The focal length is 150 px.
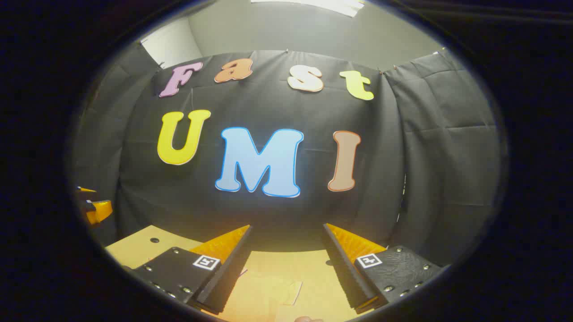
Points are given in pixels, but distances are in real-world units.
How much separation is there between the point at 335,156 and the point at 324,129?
0.156m

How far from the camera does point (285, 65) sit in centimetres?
77.5

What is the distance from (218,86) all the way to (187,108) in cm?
23.9

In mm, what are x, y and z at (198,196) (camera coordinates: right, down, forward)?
(-391, 157, 531)

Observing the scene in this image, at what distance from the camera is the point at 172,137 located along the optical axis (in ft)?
1.744

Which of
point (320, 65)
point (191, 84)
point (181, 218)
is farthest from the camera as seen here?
point (320, 65)

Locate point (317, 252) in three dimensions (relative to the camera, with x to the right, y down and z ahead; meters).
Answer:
(0.155, 0.519, 0.605)

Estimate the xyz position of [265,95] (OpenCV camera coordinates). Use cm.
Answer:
(-11.9, -42.2, 67.8)

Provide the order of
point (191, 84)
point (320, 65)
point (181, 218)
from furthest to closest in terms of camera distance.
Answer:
point (320, 65), point (191, 84), point (181, 218)

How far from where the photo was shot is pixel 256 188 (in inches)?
22.04

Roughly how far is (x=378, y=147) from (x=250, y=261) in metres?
0.900

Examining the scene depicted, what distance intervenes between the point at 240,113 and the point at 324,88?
532 mm

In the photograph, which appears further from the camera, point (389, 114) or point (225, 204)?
point (389, 114)

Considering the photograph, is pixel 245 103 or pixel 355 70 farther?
pixel 355 70

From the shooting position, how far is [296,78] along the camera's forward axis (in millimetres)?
744

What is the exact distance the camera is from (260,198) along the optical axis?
564 millimetres

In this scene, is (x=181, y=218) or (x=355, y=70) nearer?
(x=181, y=218)

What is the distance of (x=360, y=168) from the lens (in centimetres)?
63.8

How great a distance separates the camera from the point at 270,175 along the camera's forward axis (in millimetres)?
566

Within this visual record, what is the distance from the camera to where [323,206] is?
60.4cm

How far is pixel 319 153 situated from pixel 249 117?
0.378 m

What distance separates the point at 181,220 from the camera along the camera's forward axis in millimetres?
518

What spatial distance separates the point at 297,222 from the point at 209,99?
2.825 feet
